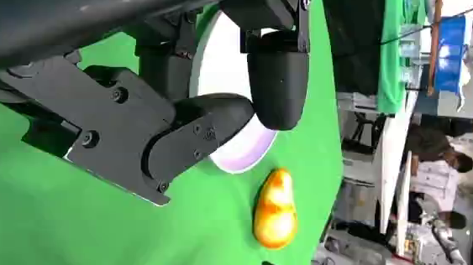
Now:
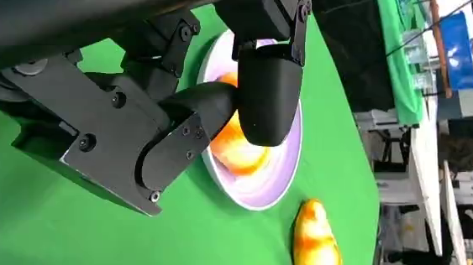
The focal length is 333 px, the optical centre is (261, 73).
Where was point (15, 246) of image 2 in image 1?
[11, 175]
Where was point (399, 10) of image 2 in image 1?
[404, 1]
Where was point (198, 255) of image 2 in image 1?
[171, 204]
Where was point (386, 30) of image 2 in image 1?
[387, 19]
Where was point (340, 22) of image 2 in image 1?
[344, 1]
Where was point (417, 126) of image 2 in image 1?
[393, 116]
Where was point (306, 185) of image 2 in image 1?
[279, 155]
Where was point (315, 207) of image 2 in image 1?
[283, 177]
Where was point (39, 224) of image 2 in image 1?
[35, 158]
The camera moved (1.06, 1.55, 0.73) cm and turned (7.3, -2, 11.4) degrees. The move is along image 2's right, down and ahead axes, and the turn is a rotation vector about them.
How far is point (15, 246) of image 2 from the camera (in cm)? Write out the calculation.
Match in image 1: (11, 175)
Lens distortion: too large to triangulate
Depth by eye ≈ 17.0 cm
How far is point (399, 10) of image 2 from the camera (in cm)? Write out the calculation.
Match in image 1: (404, 1)
Lens distortion: small
Corrected for the turn = (404, 1) rotated by (-7.3, 2, -11.4) degrees = (401, 16)
Shift in y = 16 - 10 = 6 px, too small to triangulate
Depth by eye ≈ 95.9 cm
